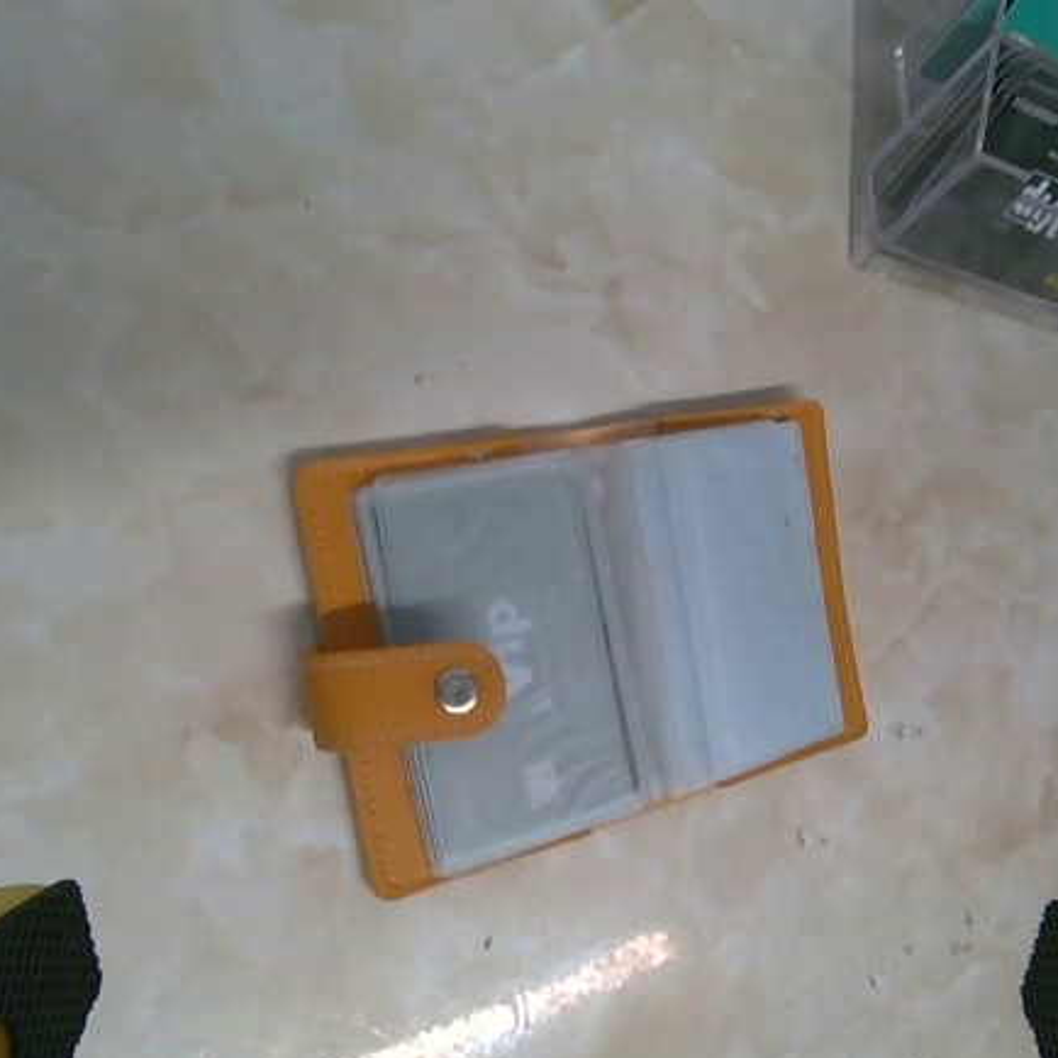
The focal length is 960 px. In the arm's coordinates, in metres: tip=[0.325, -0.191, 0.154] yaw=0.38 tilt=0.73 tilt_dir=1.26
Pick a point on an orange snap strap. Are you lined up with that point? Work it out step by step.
Orange snap strap: at (401, 695)
Where the gripper would land, going straight down: (254, 790)
Offset right in the image: about 0.026 m
Offset up in the image: about 0.022 m
Image right, in the arm's axes = (cos(yaw), sin(yaw)) = (cos(0.38), sin(0.38)) = (0.929, 0.371)
Image up, in the arm's axes = (-sin(yaw), cos(yaw)) = (-0.371, 0.929)
Move = offset right * image right + offset up * image up = 0.026 * (0.929, 0.371) + 0.022 * (-0.371, 0.929) = (0.016, 0.030) m
Target = tip + move = (0.325, -0.191) + (0.016, 0.030) = (0.341, -0.161) m
Length of the move = sqrt(0.016^2 + 0.030^2) = 0.034 m
Lined up (within 0.02 m)? 0.034 >= 0.02, so no
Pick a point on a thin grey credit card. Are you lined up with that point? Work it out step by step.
Thin grey credit card: at (510, 610)
Where the gripper would land, going straight down: (254, 790)
Offset right in the image: about 0.058 m
Offset up in the image: about 0.042 m
Image right, in the arm's axes = (cos(yaw), sin(yaw)) = (cos(0.38), sin(0.38)) = (0.929, 0.371)
Image up, in the arm's axes = (-sin(yaw), cos(yaw)) = (-0.371, 0.929)
Move = offset right * image right + offset up * image up = 0.058 * (0.929, 0.371) + 0.042 * (-0.371, 0.929) = (0.038, 0.061) m
Target = tip + move = (0.325, -0.191) + (0.038, 0.061) = (0.363, -0.130) m
Length of the move = sqrt(0.038^2 + 0.061^2) = 0.072 m
Lined up (within 0.02 m)? 0.072 >= 0.02, so no
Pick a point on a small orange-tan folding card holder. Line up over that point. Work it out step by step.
Small orange-tan folding card holder: at (576, 639)
Where the gripper would land, going straight down: (254, 790)
Offset right in the image: about 0.076 m
Offset up in the image: about 0.036 m
Image right, in the arm's axes = (cos(yaw), sin(yaw)) = (cos(0.38), sin(0.38)) = (0.929, 0.371)
Image up, in the arm's axes = (-sin(yaw), cos(yaw)) = (-0.371, 0.929)
Move = offset right * image right + offset up * image up = 0.076 * (0.929, 0.371) + 0.036 * (-0.371, 0.929) = (0.057, 0.062) m
Target = tip + move = (0.325, -0.191) + (0.057, 0.062) = (0.382, -0.129) m
Length of the move = sqrt(0.057^2 + 0.062^2) = 0.084 m
Lined up before the move (within 0.02 m)? 0.084 >= 0.02, so no
